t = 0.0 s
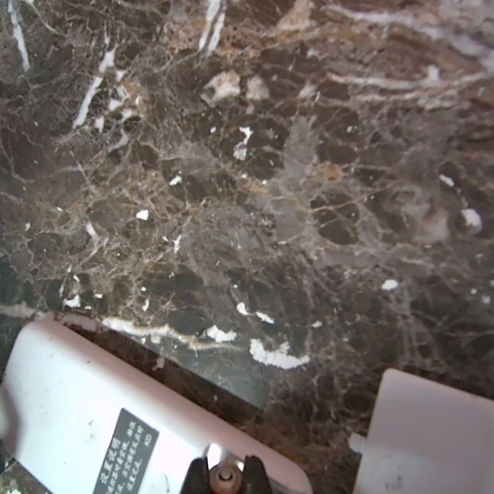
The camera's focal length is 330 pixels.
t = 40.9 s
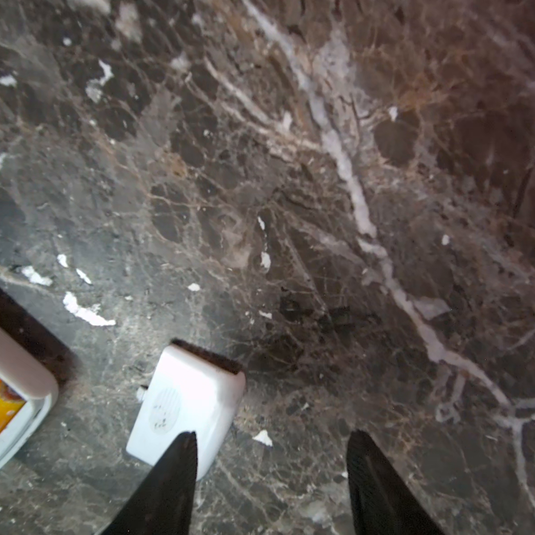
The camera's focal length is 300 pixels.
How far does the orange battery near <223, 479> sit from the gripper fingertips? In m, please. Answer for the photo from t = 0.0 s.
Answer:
0.011
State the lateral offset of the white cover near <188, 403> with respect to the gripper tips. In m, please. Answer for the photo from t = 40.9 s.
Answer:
0.030 to the left
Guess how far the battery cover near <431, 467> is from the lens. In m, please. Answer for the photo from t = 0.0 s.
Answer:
0.093
